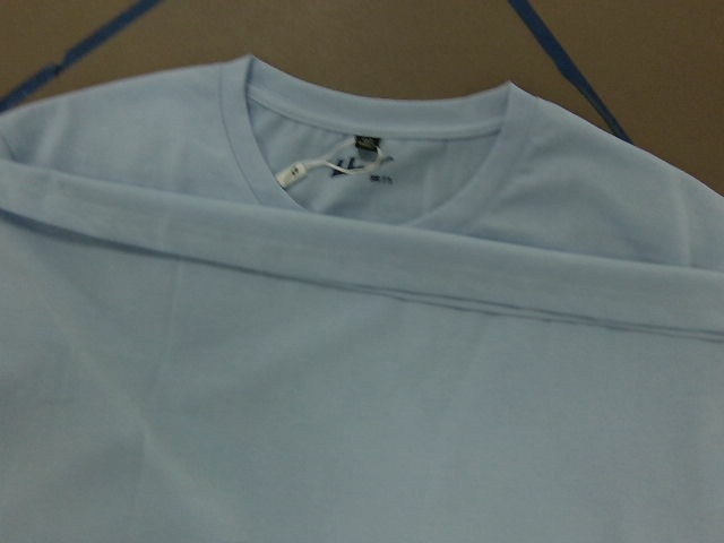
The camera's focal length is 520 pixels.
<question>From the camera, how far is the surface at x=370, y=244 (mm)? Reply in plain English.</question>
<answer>The range from the camera to the surface at x=370, y=244 is 321 mm.</answer>
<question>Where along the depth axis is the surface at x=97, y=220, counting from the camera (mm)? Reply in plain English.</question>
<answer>Measured from the camera, the surface at x=97, y=220 is 330 mm away.</answer>
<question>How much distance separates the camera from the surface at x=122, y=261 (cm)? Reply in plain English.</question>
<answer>The camera sees the surface at x=122, y=261 at a depth of 32.8 cm.</answer>
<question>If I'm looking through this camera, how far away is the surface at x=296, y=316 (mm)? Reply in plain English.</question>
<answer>Relative to the camera, the surface at x=296, y=316 sits at a depth of 321 mm.</answer>
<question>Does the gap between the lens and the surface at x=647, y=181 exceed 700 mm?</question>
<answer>No.</answer>
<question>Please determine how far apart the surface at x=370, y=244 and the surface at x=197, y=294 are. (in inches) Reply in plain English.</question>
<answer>Going straight from the surface at x=370, y=244 to the surface at x=197, y=294 covers 4.4 in.</answer>
